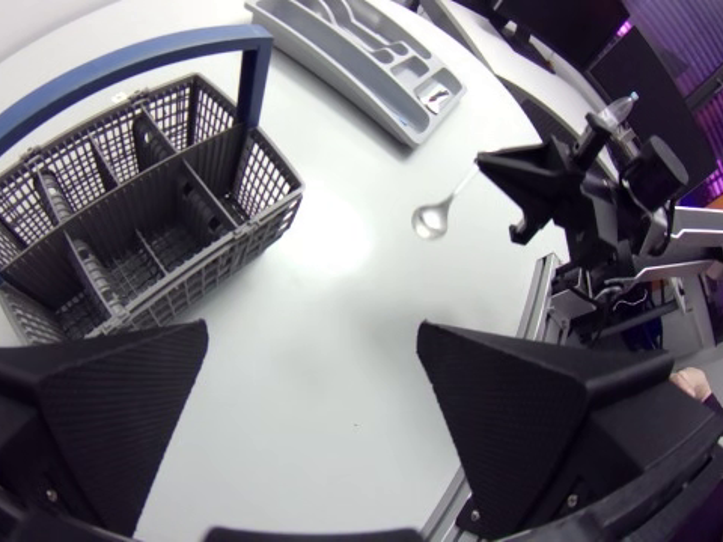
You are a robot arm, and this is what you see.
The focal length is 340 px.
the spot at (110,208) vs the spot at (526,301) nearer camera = the spot at (110,208)
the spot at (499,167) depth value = 0.26 metres
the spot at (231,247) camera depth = 0.21 metres
